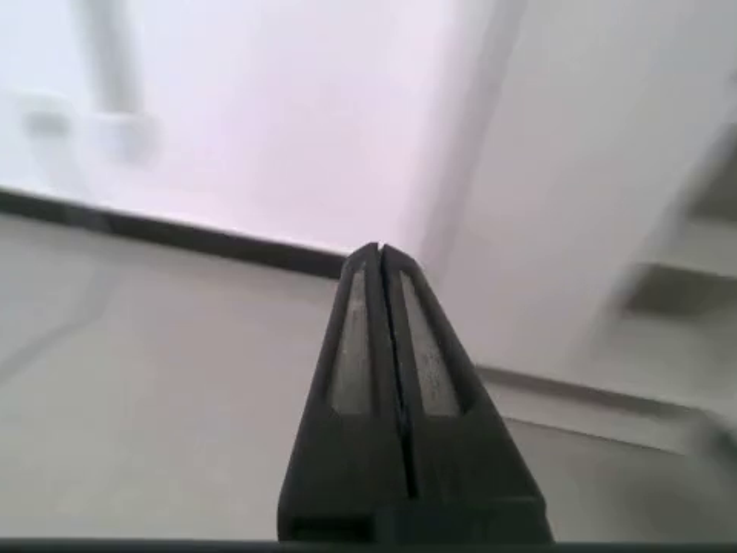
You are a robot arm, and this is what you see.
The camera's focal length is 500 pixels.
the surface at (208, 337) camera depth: 71 cm
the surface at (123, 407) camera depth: 62 cm
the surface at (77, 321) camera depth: 69 cm
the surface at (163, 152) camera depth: 69 cm
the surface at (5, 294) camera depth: 70 cm
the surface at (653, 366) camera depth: 65 cm
